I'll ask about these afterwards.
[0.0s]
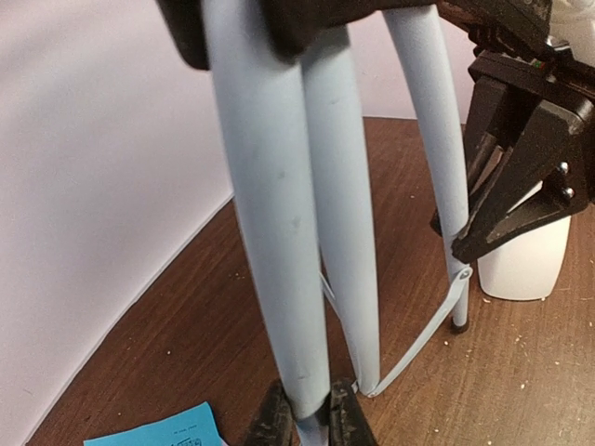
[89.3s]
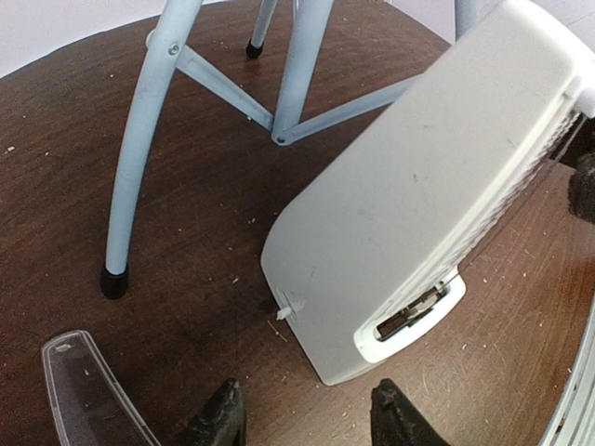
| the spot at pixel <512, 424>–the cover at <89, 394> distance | 321 millimetres |
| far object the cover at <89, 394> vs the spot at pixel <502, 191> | the cover at <89, 394> |
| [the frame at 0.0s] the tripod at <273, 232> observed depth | 49 millimetres |
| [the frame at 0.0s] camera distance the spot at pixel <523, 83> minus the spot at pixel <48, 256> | -245 millimetres |
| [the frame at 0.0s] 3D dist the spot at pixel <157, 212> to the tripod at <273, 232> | 497 millimetres |
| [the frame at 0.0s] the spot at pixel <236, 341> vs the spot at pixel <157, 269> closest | the spot at pixel <236, 341> |
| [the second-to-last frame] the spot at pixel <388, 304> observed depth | 328 millimetres |
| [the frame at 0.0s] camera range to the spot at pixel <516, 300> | 278 millimetres |
